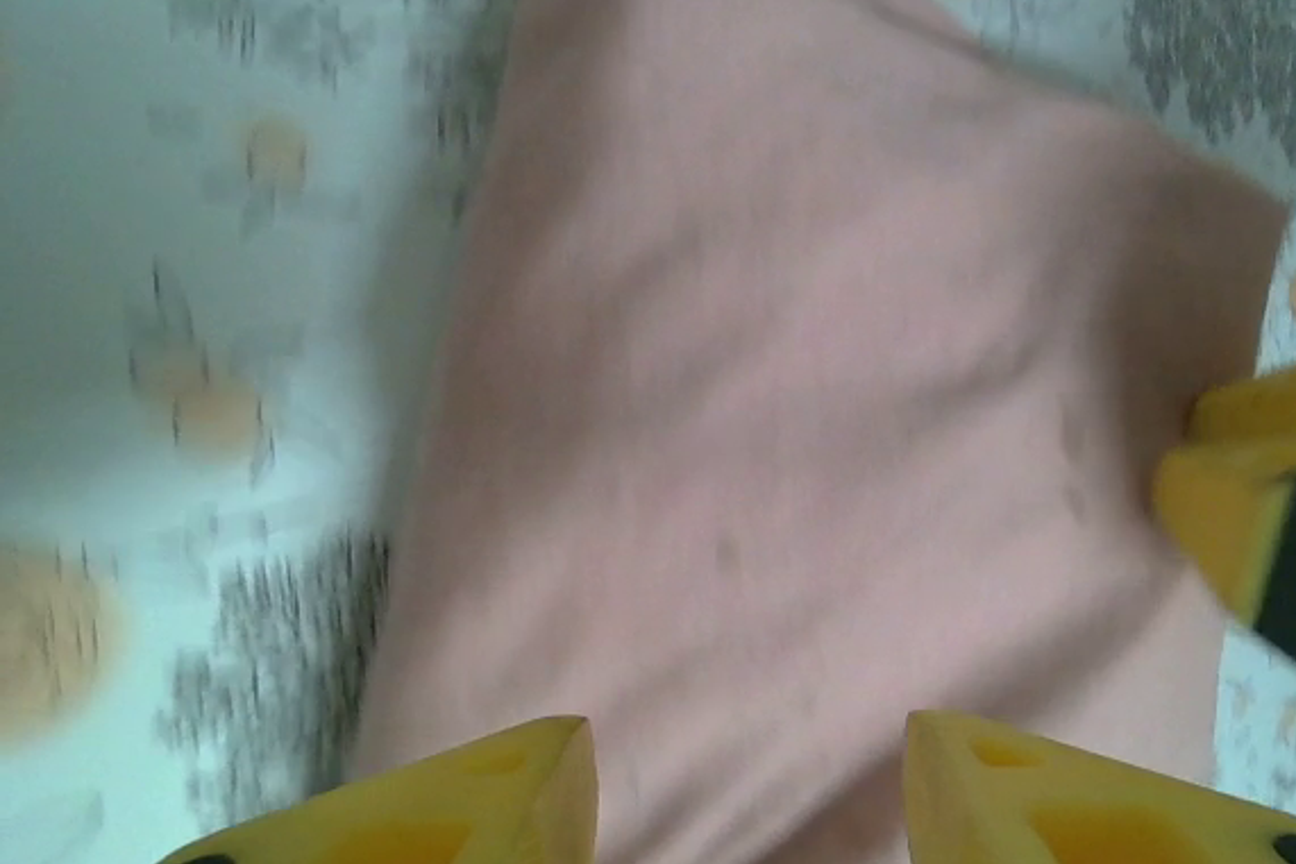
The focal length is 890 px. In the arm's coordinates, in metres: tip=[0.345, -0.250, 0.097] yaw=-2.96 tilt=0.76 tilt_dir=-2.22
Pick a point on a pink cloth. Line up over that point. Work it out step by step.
Pink cloth: at (845, 320)
Going straight down, the gripper lands at: (572, 672)
Gap right in the picture ≈ 0.054 m
Gap up in the picture ≈ 0.056 m
Picture right, in the arm's axes = (cos(yaw), sin(yaw)) = (cos(-2.96), sin(-2.96)) = (-0.984, -0.181)
Picture up, in the arm's axes = (-sin(yaw), cos(yaw)) = (0.181, -0.984)
Move = gap right × picture right + gap up × picture up = 0.054 × (-0.984, -0.181) + 0.056 × (0.181, -0.984) = (-0.043, -0.065) m
Goal = tip + move = (0.345, -0.250) + (-0.043, -0.065) = (0.302, -0.315) m
Length of the move = √((-0.043)² + (-0.065)²) = 0.078 m
Lined up already (within 0.02 m)? 0.078 ≥ 0.02, so no
